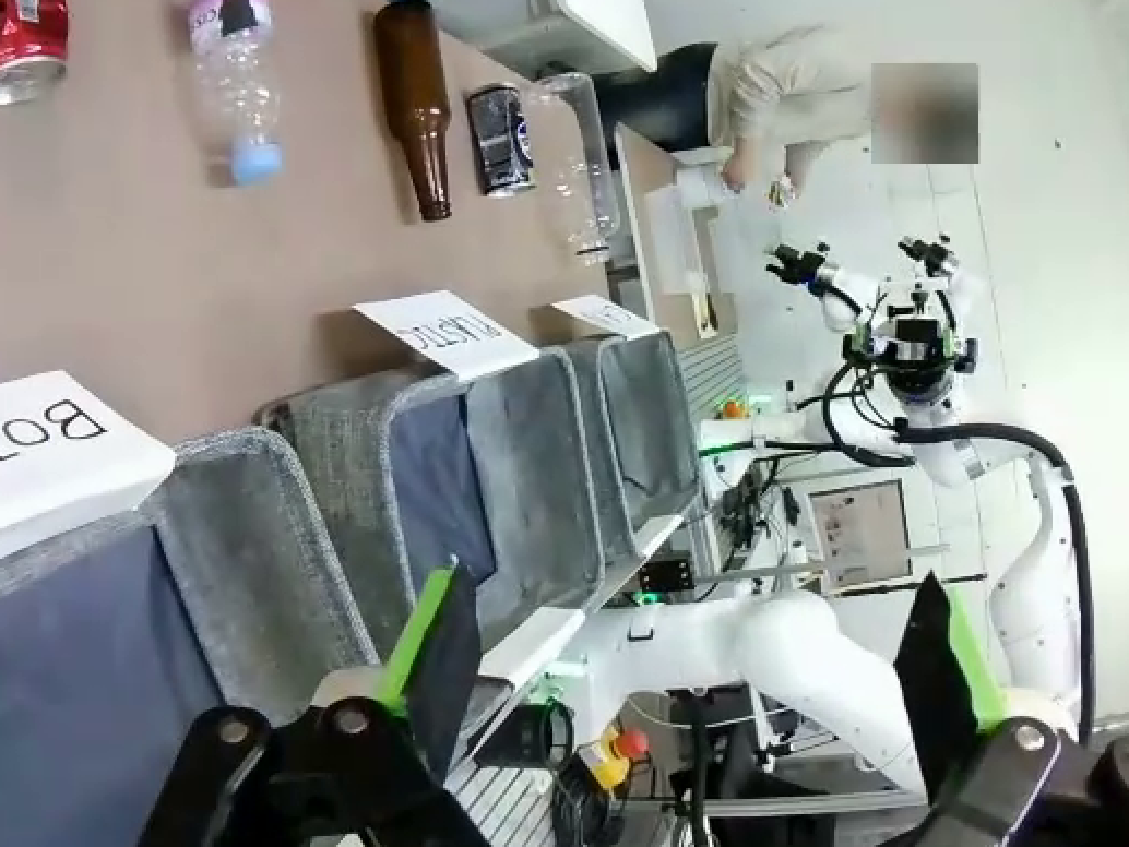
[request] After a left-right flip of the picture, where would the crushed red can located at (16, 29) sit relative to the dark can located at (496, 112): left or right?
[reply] right
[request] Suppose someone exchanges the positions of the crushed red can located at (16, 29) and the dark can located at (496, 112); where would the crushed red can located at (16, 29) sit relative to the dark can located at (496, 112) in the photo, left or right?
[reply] right
